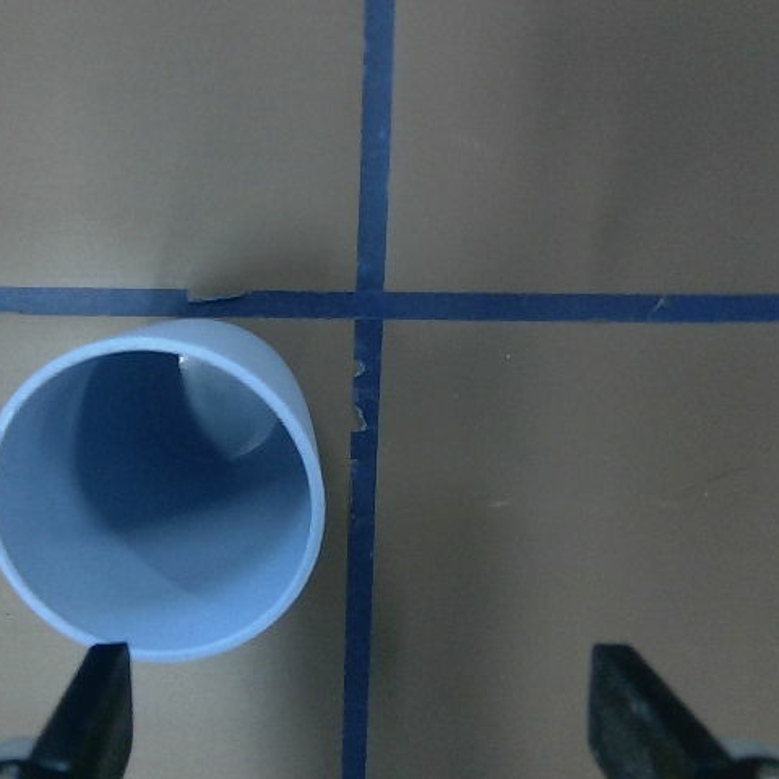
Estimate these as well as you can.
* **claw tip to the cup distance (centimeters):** 11.4
